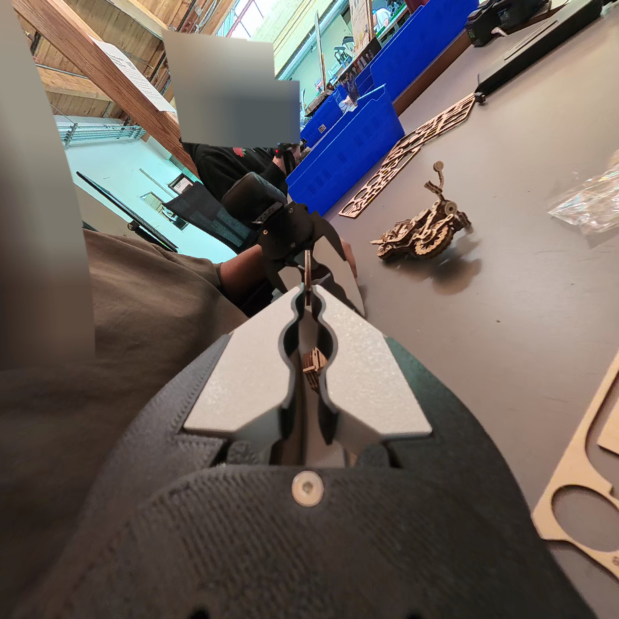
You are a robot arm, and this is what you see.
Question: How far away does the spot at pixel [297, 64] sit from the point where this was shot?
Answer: 497.2 cm

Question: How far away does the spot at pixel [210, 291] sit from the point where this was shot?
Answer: 38.4 cm

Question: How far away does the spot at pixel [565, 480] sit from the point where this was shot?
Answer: 11.6 cm

